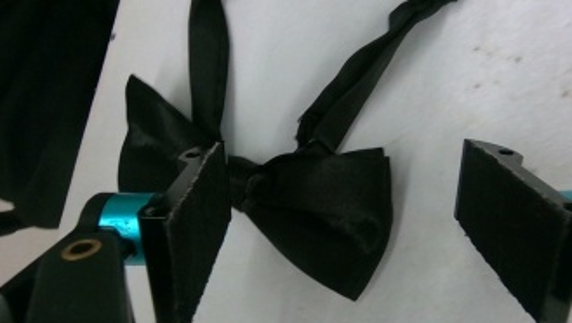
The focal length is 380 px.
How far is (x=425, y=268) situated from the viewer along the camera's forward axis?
0.382 feet

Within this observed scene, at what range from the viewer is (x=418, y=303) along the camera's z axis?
0.383 ft

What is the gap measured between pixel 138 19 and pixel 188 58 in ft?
0.100

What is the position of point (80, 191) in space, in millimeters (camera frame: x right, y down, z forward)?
(-85, 13, 162)

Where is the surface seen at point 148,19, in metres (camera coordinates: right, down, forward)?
(-0.056, -0.058, 0.154)

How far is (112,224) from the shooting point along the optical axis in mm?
72

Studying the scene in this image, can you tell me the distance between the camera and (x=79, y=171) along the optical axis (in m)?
0.163

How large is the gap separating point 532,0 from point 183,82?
0.122 meters

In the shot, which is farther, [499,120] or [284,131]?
[284,131]

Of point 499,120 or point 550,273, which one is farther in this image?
point 499,120

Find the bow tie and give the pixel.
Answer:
[319,197]

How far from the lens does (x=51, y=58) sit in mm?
316

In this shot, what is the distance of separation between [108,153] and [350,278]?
10.8 cm

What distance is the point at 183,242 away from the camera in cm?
7.2

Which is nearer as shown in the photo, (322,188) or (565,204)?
(565,204)

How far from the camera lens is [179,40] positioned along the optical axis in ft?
0.489

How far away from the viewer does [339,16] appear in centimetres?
12.8

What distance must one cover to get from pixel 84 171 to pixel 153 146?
1.96 inches
